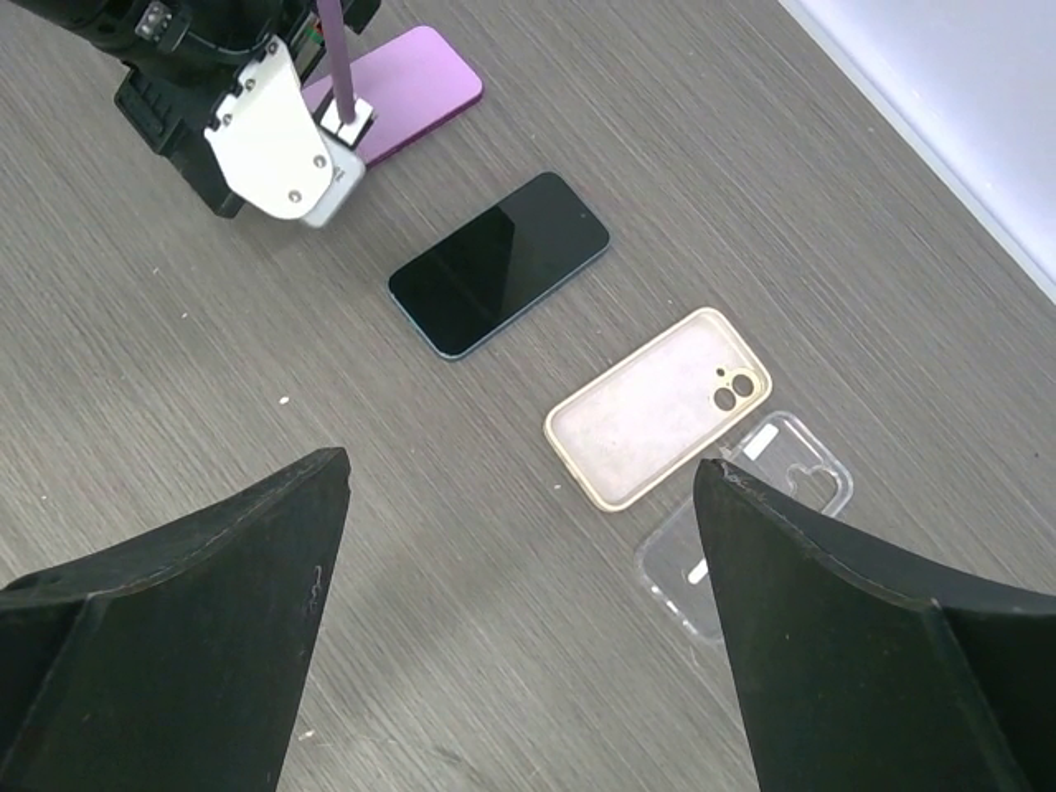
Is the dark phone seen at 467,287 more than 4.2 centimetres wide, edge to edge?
yes
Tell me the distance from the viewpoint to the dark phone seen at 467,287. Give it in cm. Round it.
Its depth is about 42 centimetres.
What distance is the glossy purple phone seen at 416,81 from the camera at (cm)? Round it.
45 centimetres, roughly.
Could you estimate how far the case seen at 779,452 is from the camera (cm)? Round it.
Close to 43 centimetres.
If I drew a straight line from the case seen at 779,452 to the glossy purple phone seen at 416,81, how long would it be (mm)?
Best guess: 358 millimetres.
